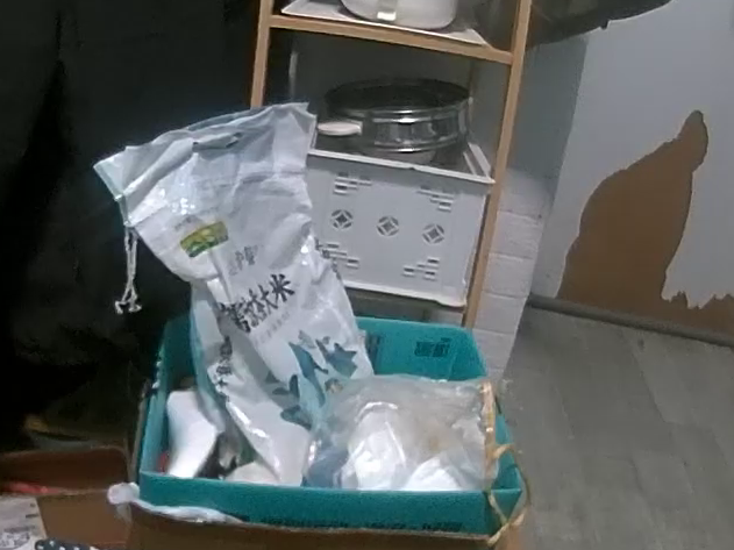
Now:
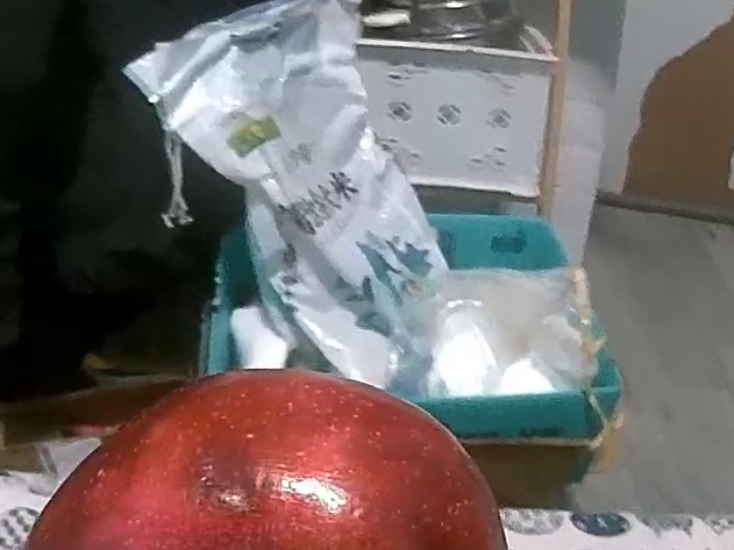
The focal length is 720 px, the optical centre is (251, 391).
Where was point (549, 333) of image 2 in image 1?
[458, 437]
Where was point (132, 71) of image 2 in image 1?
[100, 168]
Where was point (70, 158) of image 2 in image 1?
[35, 236]
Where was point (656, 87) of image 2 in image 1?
[598, 198]
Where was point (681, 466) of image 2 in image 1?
out of view
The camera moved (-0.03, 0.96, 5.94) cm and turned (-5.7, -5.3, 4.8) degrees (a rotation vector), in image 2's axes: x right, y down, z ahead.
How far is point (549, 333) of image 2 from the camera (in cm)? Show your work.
Match in image 1: (458, 437)
Lens distortion: too large to triangulate
Estimated depth ≈ 56.6 cm
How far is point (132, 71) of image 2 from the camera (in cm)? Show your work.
Match in image 1: (100, 168)
Lens distortion: too large to triangulate
Estimated depth ≈ 51.3 cm
